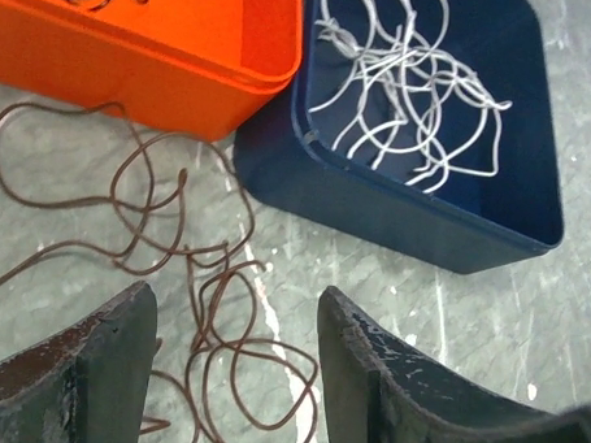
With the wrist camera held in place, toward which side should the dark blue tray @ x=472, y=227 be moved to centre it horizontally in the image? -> left
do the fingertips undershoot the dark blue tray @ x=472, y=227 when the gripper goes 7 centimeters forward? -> yep
